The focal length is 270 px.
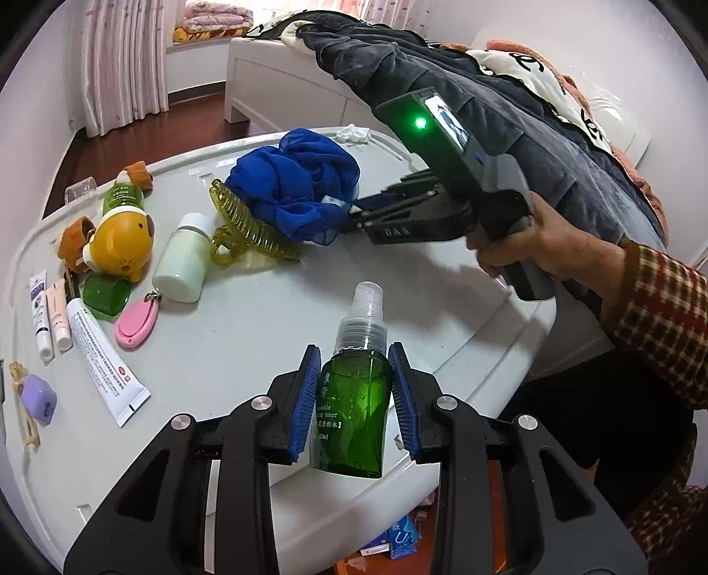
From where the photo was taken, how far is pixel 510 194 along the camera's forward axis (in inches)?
5.83

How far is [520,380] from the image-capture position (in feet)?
0.70

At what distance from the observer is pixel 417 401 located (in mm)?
82

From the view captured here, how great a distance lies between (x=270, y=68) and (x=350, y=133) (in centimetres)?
65.9

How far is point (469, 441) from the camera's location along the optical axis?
0.06m

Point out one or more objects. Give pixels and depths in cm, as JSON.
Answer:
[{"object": "white table", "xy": [248, 335], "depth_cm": 18.8}]

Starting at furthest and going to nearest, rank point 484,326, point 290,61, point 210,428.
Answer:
point 290,61
point 484,326
point 210,428

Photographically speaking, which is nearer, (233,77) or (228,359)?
(228,359)

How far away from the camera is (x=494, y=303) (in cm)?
26.3

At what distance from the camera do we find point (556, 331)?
40.4 cm

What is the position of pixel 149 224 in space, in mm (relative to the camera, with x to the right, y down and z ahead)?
(-176, -54, 180)

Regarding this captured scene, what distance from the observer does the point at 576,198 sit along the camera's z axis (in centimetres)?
29.0

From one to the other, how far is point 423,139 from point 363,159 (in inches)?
9.82

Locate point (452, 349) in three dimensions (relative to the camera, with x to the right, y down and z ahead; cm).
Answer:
(8.2, 5.3, 21.8)

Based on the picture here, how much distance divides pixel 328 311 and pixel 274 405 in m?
0.14

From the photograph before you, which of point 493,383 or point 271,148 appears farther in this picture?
point 271,148

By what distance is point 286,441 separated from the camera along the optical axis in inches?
2.65

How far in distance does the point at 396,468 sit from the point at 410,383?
106 mm
